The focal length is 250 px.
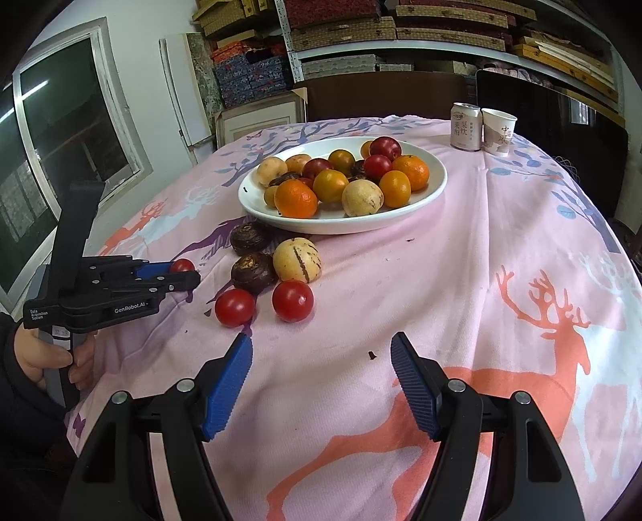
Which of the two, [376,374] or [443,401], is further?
[376,374]

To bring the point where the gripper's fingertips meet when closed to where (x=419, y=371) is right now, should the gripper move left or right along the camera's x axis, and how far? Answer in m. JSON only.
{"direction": "right", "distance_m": 0.034}

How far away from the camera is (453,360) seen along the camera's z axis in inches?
5.22

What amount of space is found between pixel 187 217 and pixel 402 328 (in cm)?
35.2

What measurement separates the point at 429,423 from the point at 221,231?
0.30 m

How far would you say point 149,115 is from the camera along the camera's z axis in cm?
91.9

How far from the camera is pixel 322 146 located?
0.37 meters

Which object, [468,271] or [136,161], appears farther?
[136,161]

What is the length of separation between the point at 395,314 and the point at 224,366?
12.4 centimetres

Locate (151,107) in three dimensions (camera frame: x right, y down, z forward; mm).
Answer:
(-977, -948, 907)

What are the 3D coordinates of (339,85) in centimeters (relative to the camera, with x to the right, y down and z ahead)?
(8.6, -96.0, 99.4)

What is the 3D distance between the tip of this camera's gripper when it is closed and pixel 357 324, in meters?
0.05

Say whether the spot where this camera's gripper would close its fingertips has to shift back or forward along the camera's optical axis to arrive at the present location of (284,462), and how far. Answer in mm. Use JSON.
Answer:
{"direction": "back", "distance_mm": 24}

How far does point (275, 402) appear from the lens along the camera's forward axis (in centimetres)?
13.6

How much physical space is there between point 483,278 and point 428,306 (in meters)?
0.05

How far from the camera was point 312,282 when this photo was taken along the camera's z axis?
0.21 m

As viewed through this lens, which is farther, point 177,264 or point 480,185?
point 480,185

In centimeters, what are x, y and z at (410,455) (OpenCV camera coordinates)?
(4.5, 9.4, 9.6)

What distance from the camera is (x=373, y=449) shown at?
105 millimetres

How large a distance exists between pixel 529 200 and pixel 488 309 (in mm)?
204

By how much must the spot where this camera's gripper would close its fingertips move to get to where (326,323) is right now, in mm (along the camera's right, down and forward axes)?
(1, 0, 47)

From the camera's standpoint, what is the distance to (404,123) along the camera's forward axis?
508 millimetres

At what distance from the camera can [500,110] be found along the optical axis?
69.2 cm

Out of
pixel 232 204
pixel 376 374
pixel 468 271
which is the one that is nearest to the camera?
pixel 376 374

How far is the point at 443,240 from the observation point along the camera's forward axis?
8.47 inches

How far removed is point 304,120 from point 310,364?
1.31m

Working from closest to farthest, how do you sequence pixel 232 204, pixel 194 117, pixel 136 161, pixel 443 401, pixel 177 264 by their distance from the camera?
1. pixel 443 401
2. pixel 177 264
3. pixel 232 204
4. pixel 136 161
5. pixel 194 117
